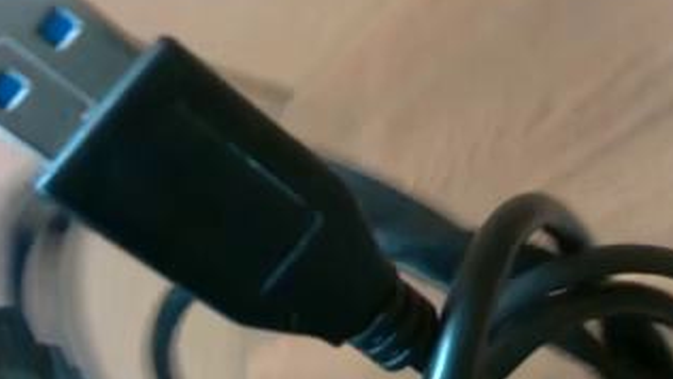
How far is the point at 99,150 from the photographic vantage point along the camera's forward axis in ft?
0.321

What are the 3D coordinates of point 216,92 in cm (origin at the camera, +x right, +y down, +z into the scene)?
(-1.6, -1.3, 10.0)

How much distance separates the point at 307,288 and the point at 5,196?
936 millimetres

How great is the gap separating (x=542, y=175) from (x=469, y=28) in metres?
0.186

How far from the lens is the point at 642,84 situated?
364 millimetres

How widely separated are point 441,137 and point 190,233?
1.601 feet

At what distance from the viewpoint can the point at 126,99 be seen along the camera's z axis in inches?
3.85

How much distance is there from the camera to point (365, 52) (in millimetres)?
801

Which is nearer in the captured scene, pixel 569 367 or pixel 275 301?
pixel 275 301

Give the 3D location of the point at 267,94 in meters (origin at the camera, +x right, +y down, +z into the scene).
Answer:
(-0.100, -0.143, 1.075)

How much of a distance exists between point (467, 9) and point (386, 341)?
0.513 meters

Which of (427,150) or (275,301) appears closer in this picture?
(275,301)

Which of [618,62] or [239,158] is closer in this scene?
[239,158]

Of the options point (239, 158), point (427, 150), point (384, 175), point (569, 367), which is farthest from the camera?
point (384, 175)

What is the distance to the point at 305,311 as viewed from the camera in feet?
0.344

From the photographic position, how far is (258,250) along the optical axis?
0.337 feet

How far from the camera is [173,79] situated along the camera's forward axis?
0.323 ft

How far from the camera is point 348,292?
10.6cm

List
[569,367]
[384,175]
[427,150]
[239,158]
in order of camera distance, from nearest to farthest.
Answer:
[239,158], [569,367], [427,150], [384,175]

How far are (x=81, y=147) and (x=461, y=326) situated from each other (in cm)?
5.6

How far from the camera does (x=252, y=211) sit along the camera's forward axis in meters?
0.102

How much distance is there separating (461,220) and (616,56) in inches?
6.91

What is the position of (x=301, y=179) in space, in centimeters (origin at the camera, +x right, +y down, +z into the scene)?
(-0.5, -0.1, 10.3)
